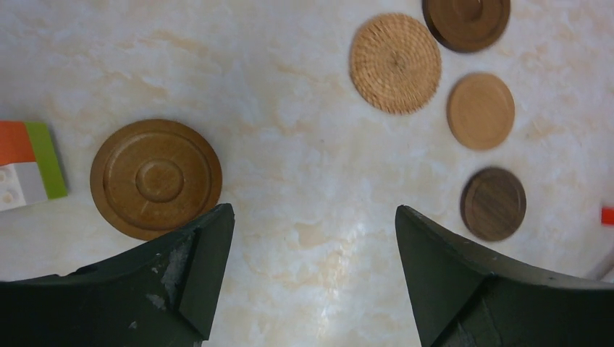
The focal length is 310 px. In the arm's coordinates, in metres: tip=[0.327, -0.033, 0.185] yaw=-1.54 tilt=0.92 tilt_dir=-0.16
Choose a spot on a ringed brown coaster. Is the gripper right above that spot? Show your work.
Ringed brown coaster: at (156, 169)
Where the gripper would land: (271, 197)
Error right in the picture ~ -0.104 m
Error up in the picture ~ 0.025 m
Picture right, in the arm's axes = (cos(yaw), sin(yaw)) = (cos(-1.54), sin(-1.54)) = (0.031, -1.000)
Picture up, in the arm's axes = (-sin(yaw), cos(yaw)) = (1.000, 0.031)
Move = error right * picture right + error up * picture up = -0.104 * (0.031, -1.000) + 0.025 * (1.000, 0.031) = (0.022, 0.105) m
New position = tip + move = (0.327, -0.033) + (0.022, 0.105) = (0.349, 0.072) m
Distance to move = sqrt(0.022**2 + 0.105**2) = 0.107 m
Lined up (within 0.02 m)? 0.107 >= 0.02, so no
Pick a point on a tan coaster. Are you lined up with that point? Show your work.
Tan coaster: at (480, 101)
Where the gripper would land: (271, 197)
Error right in the picture ~ 0.237 m
Error up in the picture ~ 0.110 m
Picture right, in the arm's axes = (cos(yaw), sin(yaw)) = (cos(-1.54), sin(-1.54)) = (0.031, -1.000)
Picture up, in the arm's axes = (-sin(yaw), cos(yaw)) = (1.000, 0.031)
Move = error right * picture right + error up * picture up = 0.237 * (0.031, -1.000) + 0.110 * (1.000, 0.031) = (0.117, -0.234) m
New position = tip + move = (0.327, -0.033) + (0.117, -0.234) = (0.444, -0.267) m
Distance to move = sqrt(0.117**2 + (-0.234)**2) = 0.262 m
Lined up (within 0.02 m)? 0.262 >= 0.02, so no
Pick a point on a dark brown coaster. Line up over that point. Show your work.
Dark brown coaster: at (493, 200)
Where the gripper would land: (271, 197)
Error right in the picture ~ 0.261 m
Error up in the picture ~ -0.005 m
Picture right, in the arm's axes = (cos(yaw), sin(yaw)) = (cos(-1.54), sin(-1.54)) = (0.031, -1.000)
Picture up, in the arm's axes = (-sin(yaw), cos(yaw)) = (1.000, 0.031)
Move = error right * picture right + error up * picture up = 0.261 * (0.031, -1.000) + (-0.005) * (1.000, 0.031) = (0.003, -0.261) m
New position = tip + move = (0.327, -0.033) + (0.003, -0.261) = (0.330, -0.294) m
Distance to move = sqrt(0.003**2 + (-0.261)**2) = 0.261 m
Already lined up (within 0.02 m)? 0.261 >= 0.02, so no
